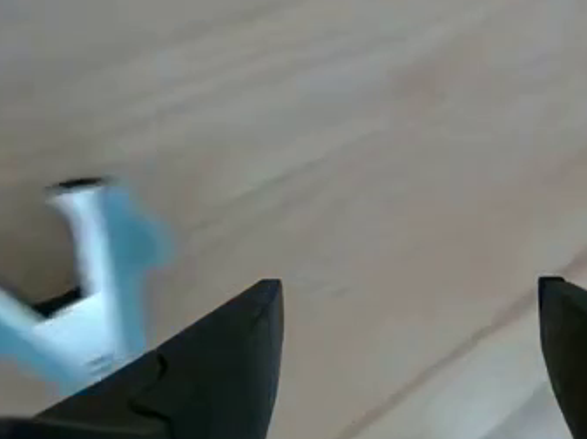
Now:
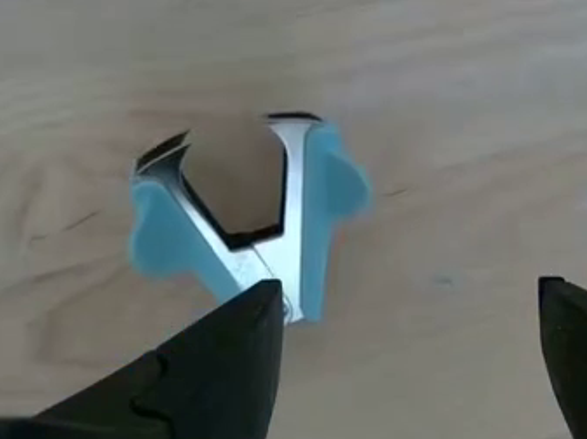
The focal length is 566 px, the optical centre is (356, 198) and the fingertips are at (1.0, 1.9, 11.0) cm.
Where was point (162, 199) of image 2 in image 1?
out of view
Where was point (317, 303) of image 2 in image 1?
[144, 344]
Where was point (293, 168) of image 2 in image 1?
[92, 231]
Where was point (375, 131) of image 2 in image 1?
[166, 176]
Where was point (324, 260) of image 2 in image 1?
[140, 304]
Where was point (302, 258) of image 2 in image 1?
[120, 307]
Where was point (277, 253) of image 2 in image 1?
[95, 308]
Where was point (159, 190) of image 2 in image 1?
out of view
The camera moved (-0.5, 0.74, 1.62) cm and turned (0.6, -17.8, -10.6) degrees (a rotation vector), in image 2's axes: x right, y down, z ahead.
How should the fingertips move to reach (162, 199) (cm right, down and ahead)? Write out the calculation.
Same point in image 1: out of view, so can't triangulate
Depth by eye ≈ 11.2 cm
Right of the camera = (x - centre x) × depth / focal length = (162 - 356) × 11.2 / 566 = -3.8 cm
Down from the camera = (y - centre y) × depth / focal length = (199 - 198) × 11.2 / 566 = 0.0 cm
Offset = (right, down, depth) - fingertips = (-3.8, 0.0, 11.2) - (1.0, 1.9, 11.0) = (-4.8, -1.9, 0.2) cm
If I closed now, would that point be between the fingertips? maybe
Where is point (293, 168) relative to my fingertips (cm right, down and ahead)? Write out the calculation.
Same point in image 1: (92, 231)
Lens distortion: small
Corrected for the turn = (92, 231) rotated by (-0.6, 17.8, 10.6) degrees = (282, 204)
Disparity in y = 204 - 168 = 36 px
Pixels from centre = 204 - 198 = 6 px
Depth = (focal length × move down - pixels from centre × move ahead) / disparity = (566 × 0.74 - 6 × 1.62) / 36 = (418.84 - 9.72) / 36 = 409.12 / 36 = 11.4 cm
Right of the camera = (x - centre x) × depth / focal length = (293 - 356) × 11.4 / 566 = -1.3 cm
Down from the camera = (y - centre y) × depth / focal length = (168 - 198) × 11.4 / 566 = -0.6 cm
Offset = (right, down, depth) - fingertips = (-1.3, -0.6, 11.4) - (1.0, 1.9, 11.0) = (-2.3, -2.5, 0.4) cm
If I closed now, would that point be between the fingertips? no
